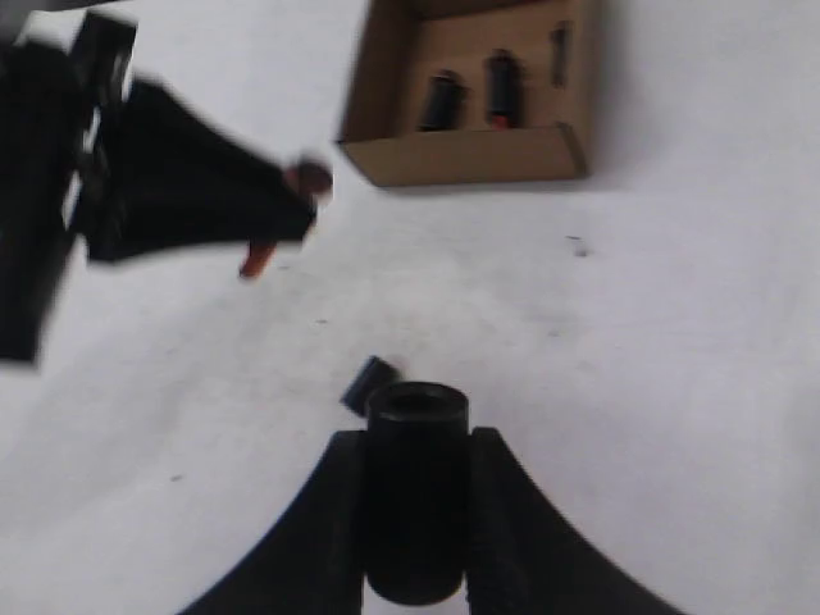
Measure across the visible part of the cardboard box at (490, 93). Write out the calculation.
Physical span: about 16.5 cm
Endpoints: (349, 93), (592, 93)
Span in pixels = 592 - 349 = 243 px
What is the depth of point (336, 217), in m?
0.469
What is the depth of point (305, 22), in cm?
62.7
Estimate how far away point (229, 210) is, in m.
0.237
